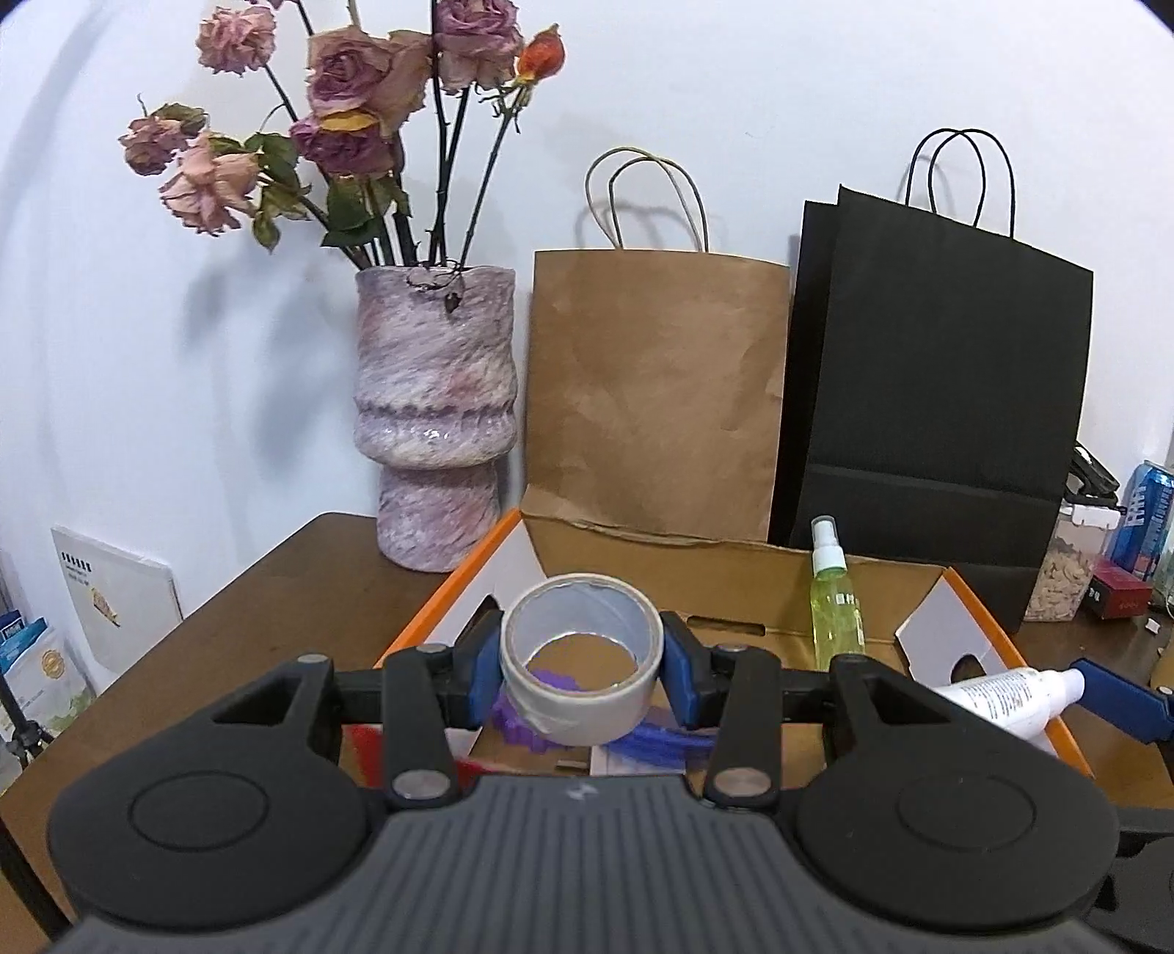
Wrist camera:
With one ping from a sonar on the camera, would it pick up the echo off the vase after the one off the tape roll?
Answer: Yes
If the gripper always grabs whichever remaining object is closest to the camera, would it grab the vase later than the tape roll?
Answer: Yes
Which of the tape roll or the vase would a wiper moving upward from the image's bottom border reach sooner?
Answer: The tape roll
